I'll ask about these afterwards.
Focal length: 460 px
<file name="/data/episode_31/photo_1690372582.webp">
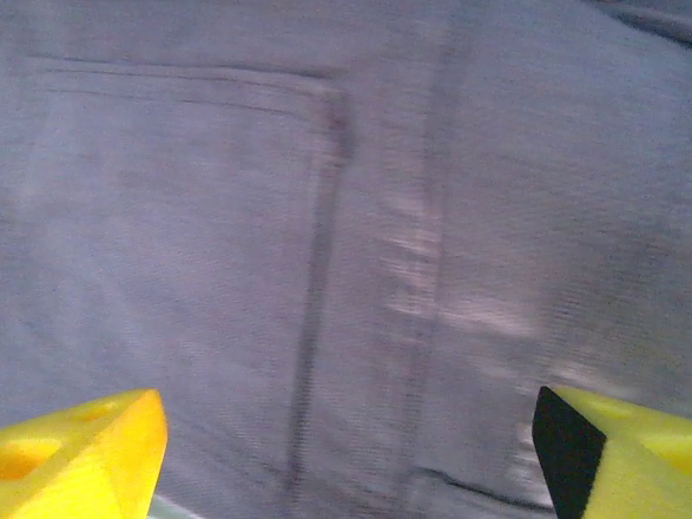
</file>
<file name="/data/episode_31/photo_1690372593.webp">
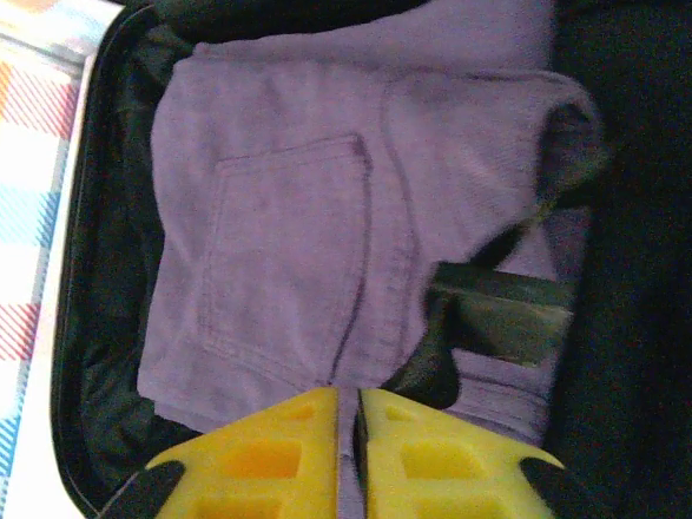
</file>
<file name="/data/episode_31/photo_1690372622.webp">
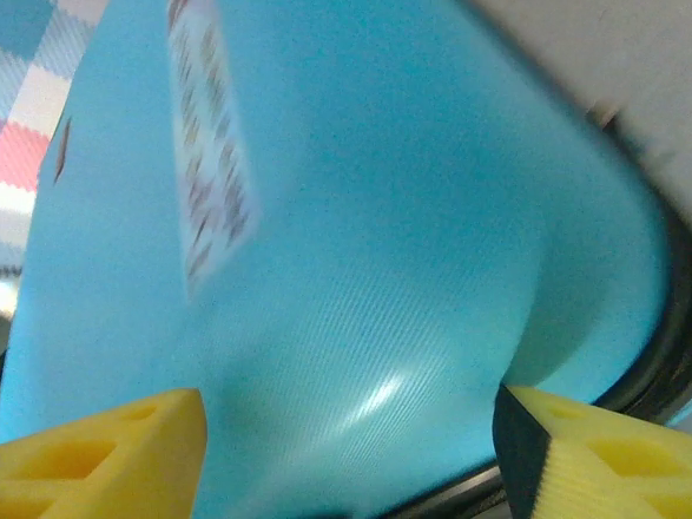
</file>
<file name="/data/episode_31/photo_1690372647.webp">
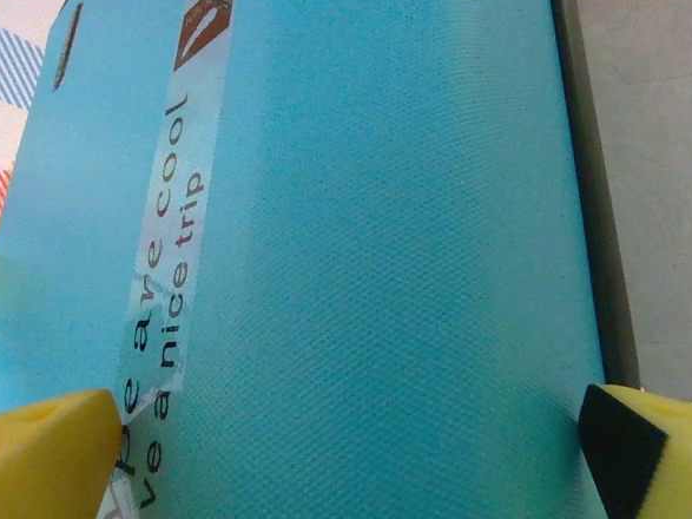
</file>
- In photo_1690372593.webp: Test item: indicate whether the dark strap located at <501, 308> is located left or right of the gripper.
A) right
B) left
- A
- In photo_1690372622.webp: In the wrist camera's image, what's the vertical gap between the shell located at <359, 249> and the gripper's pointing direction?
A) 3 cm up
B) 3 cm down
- A
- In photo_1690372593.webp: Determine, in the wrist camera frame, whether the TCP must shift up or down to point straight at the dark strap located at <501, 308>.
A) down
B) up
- B
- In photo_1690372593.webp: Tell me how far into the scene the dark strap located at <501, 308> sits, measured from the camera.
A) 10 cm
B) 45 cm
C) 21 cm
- A
